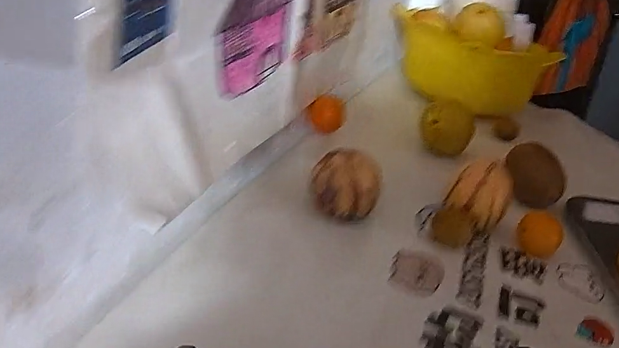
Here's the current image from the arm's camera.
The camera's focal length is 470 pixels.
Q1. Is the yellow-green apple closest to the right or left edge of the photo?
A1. Right.

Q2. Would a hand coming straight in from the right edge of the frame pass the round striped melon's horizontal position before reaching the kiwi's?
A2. No.

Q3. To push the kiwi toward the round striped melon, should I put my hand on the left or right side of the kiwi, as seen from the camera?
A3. Right.

